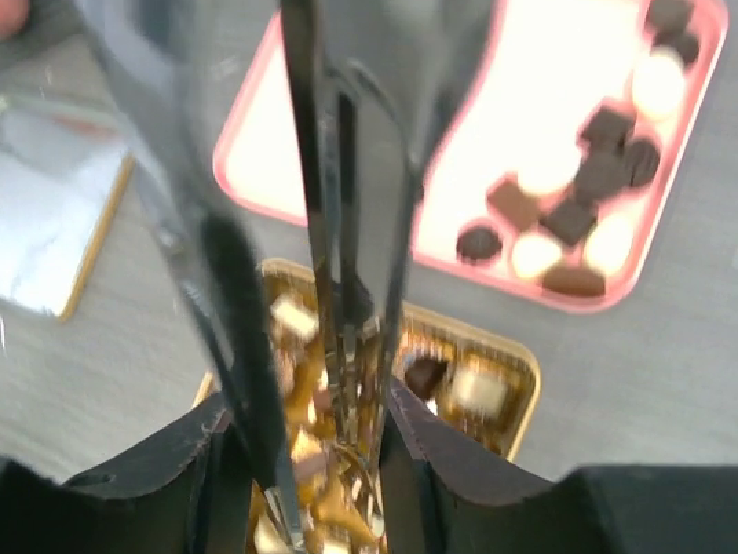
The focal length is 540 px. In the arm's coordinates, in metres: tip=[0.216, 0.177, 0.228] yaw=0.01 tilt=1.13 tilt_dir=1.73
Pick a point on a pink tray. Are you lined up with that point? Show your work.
Pink tray: pixel (552, 69)
Spot straight below the gripper: (420, 421)
Gap right in the picture ≈ 0.099 m
Gap up in the picture ≈ 0.232 m
Picture right, in the arm's axes = (cos(yaw), sin(yaw)) = (cos(0.01), sin(0.01)) = (1.000, 0.010)
Picture up, in the arm's axes = (-sin(yaw), cos(yaw)) = (-0.010, 1.000)
Move = gap right * picture right + gap up * picture up = 0.099 * (1.000, 0.010) + 0.232 * (-0.010, 1.000) = (0.097, 0.233) m
New position = tip + move = (0.216, 0.177) + (0.097, 0.233) = (0.313, 0.410) m
Distance to move = sqrt(0.097^2 + 0.233^2) = 0.252 m
Lined up (within 0.02 m)? 0.252 >= 0.02, so no
